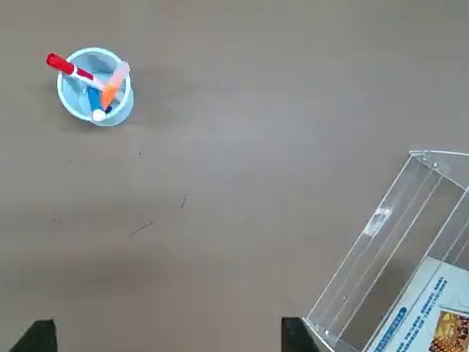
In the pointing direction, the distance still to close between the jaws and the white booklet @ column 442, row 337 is 271 millimeters.
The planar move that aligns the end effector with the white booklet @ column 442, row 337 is 299 millimeters right and 154 millimeters down.
